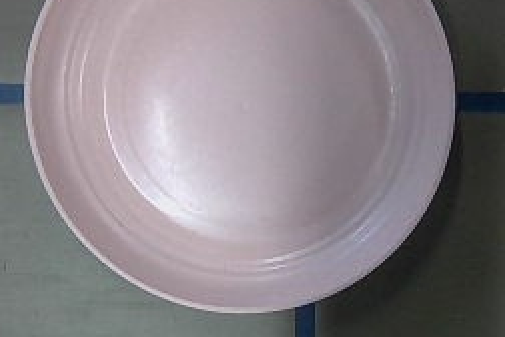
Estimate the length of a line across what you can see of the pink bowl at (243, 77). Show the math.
True size ≈ 20.2 cm
Opposite edges: (27, 97), (453, 97)
Size in the image = 453 - 27 = 426 px
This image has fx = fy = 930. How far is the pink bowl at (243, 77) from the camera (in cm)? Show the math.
Distance = focal length * true size / size in the image = 930 * 20.2 / 426 = 44.1 cm
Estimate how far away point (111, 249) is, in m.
0.456
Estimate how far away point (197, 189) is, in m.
0.462
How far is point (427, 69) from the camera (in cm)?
44.6
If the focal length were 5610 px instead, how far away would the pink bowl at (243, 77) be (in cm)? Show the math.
Distance = focal length * true size / size in the image = 5610 * 20.2 / 426 = 266.0 cm
